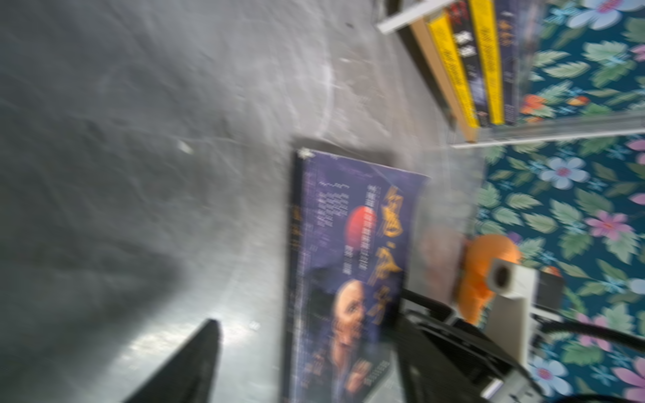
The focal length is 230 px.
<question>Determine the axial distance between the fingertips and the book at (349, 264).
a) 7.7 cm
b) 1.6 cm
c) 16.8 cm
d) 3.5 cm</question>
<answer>a)</answer>
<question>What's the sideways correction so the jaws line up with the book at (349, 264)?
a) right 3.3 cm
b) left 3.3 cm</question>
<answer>a)</answer>
